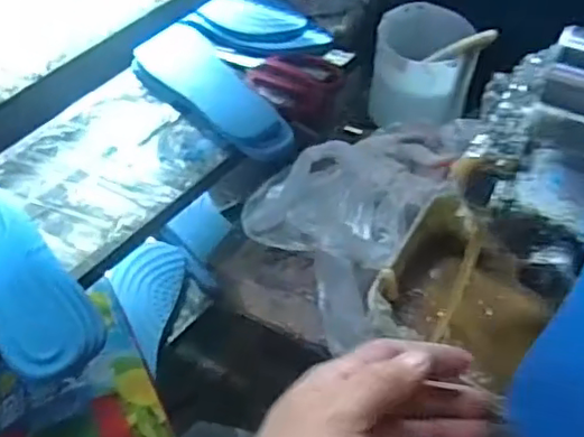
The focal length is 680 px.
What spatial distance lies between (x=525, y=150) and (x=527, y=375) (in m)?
0.114

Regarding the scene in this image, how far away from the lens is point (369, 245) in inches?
20.26

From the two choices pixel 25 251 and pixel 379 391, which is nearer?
pixel 379 391

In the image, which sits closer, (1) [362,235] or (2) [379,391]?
(2) [379,391]

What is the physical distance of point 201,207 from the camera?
876mm

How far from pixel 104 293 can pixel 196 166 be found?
16.3cm

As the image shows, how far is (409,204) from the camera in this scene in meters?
0.530

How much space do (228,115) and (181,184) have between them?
88mm

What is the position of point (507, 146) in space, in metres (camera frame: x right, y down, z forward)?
(0.110, -0.037, 0.367)

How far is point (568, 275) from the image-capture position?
33.5 centimetres

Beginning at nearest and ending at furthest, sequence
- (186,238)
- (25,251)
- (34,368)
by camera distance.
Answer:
(34,368), (25,251), (186,238)

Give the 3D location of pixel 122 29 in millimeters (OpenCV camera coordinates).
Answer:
(-122, -137, 486)

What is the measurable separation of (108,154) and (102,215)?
8.3 cm

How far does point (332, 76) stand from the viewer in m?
0.762

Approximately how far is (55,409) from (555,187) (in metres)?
0.444

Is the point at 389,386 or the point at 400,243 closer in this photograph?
the point at 389,386

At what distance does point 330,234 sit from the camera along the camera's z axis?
538 millimetres

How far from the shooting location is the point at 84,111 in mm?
730

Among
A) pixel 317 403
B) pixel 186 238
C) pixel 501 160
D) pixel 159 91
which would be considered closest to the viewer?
pixel 317 403

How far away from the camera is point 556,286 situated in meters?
0.341

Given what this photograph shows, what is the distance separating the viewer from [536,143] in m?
0.372

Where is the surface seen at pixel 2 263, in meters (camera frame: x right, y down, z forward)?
(-0.241, 0.038, 0.550)

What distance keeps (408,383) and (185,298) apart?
509mm
